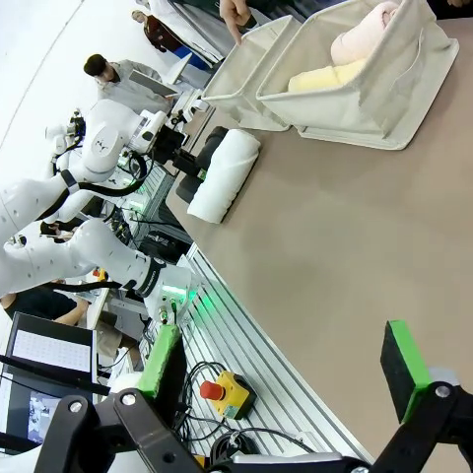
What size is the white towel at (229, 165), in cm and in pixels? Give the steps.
Real size ≈ 20.7 cm
Edges: (203, 219), (246, 132)
Size in the image = sqrt((246 - 203)^2 + (219 - 132)^2) = 97 px
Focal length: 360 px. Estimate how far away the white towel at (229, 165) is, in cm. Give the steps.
Depth = focal length * real size / size in the image = 360 * 20.7 / 97 = 76.8 cm
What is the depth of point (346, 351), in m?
0.403
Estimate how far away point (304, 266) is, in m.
0.519
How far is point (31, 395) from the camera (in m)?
0.775
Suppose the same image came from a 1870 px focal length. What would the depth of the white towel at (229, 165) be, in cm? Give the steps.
Depth = focal length * real size / size in the image = 1870 * 20.7 / 97 = 399.1 cm
